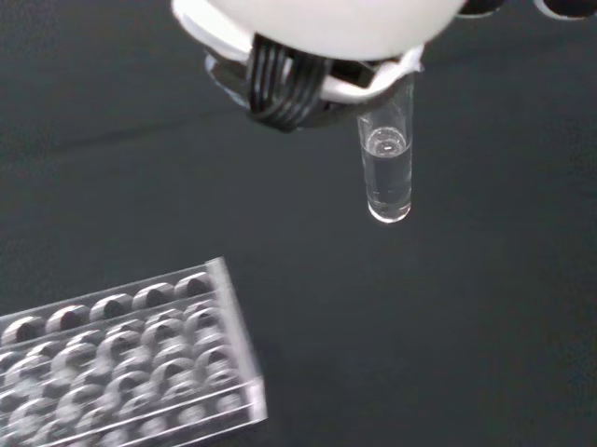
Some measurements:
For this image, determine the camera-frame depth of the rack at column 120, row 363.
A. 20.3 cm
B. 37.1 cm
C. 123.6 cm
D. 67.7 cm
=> B
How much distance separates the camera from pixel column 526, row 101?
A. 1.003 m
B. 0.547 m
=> B
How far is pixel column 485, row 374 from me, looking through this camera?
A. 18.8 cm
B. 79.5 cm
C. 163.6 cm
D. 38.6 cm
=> D
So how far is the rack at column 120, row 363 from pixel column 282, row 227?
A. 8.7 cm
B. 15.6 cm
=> B
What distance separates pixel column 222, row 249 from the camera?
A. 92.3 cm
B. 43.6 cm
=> B
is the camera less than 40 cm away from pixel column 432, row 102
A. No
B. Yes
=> A
